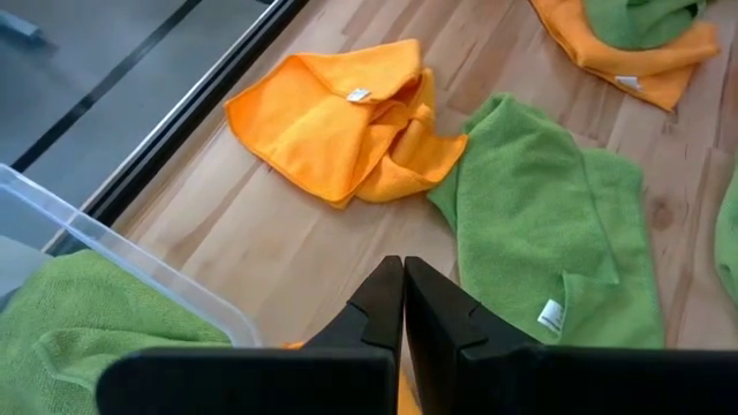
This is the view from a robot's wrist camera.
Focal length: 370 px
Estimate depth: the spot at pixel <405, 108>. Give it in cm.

37.0 cm

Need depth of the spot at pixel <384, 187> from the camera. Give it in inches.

14.0 in

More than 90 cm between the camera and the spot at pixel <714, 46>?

No

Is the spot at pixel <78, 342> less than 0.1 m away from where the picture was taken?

No

